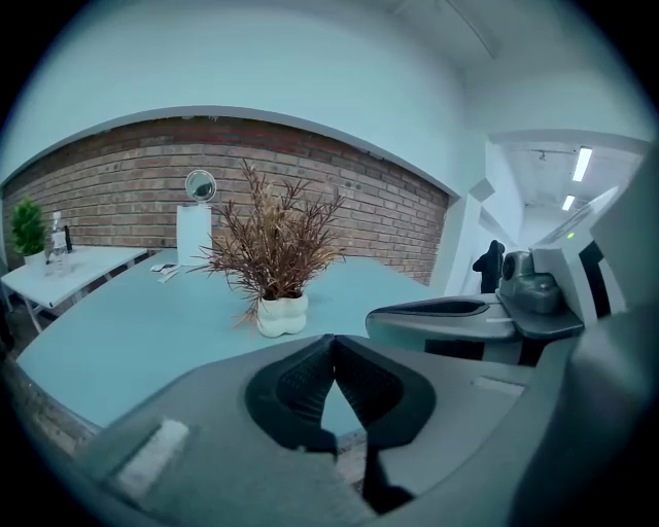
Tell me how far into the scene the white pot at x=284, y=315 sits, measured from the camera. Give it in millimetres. About 248 millimeters.
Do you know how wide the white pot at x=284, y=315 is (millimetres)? About 82 millimeters.
